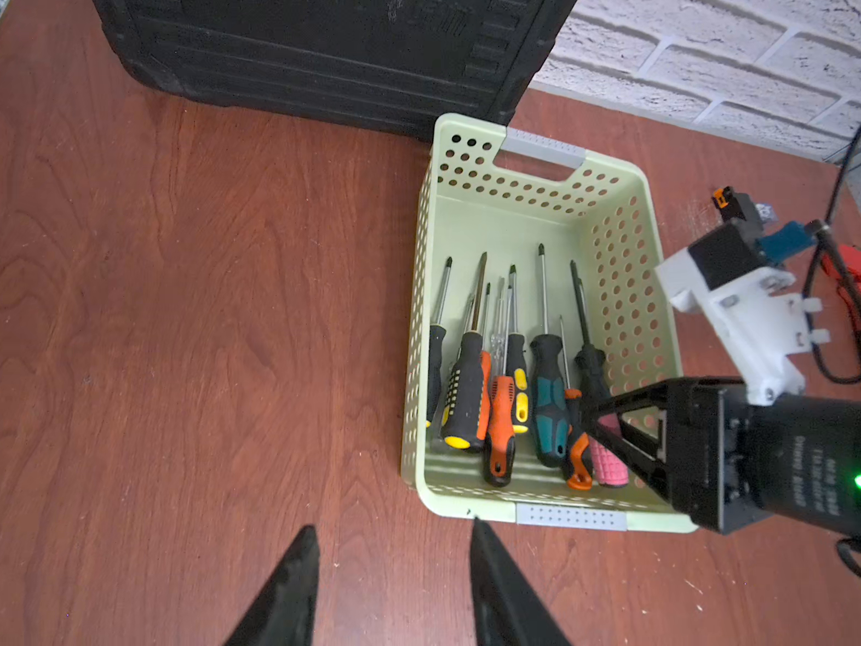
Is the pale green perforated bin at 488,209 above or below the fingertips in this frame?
above

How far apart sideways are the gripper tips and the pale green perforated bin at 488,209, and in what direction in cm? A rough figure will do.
right by 10

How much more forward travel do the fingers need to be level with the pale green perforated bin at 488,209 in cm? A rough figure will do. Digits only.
35

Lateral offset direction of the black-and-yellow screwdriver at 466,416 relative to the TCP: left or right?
right

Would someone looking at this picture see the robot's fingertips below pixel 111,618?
no

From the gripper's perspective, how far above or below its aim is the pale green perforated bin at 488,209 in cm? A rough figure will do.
up by 1

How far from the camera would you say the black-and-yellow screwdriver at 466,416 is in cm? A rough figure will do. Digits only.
29

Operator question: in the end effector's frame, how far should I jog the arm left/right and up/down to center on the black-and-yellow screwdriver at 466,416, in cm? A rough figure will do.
right by 5 and down by 10

